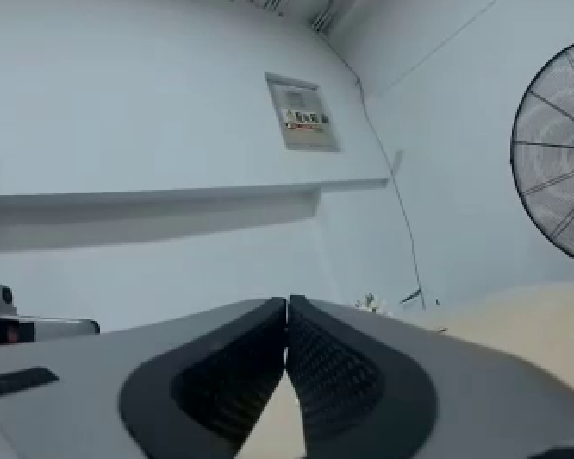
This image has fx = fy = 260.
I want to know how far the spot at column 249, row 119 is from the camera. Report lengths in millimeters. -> Its depth is about 1242mm.
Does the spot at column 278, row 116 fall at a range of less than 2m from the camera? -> yes
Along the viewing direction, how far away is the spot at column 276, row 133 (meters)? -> Approximately 1.314m.
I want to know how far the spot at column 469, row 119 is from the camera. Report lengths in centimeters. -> 128.9cm, roughly.
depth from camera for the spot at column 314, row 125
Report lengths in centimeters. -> About 156.8cm.
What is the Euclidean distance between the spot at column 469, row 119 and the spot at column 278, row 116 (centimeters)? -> roughly 119.0cm
